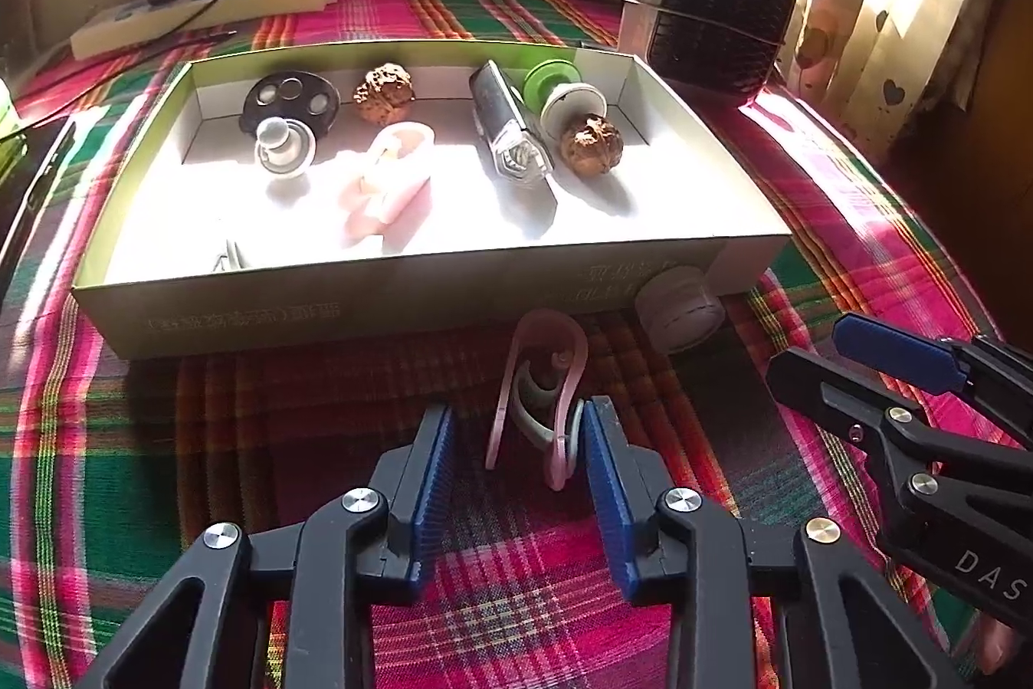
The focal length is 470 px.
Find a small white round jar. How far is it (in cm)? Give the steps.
Location: (677, 317)
Edge pixels: (642, 329), (712, 290)
Size in the image = sqrt((712 - 642)**2 + (329 - 290)**2) = 80 px
Real size ~ 2.6 cm
Depth = focal length * real size / size in the image = 470 * 2.6 / 80 = 15.3 cm
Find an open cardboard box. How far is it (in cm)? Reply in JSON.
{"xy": [403, 298], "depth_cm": 12.7}
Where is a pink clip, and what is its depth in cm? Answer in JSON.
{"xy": [540, 391], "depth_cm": 13.0}
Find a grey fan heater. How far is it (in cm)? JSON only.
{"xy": [716, 6], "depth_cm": 24.2}
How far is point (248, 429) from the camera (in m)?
0.11
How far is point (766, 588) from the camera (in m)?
0.06
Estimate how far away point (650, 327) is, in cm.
14.9
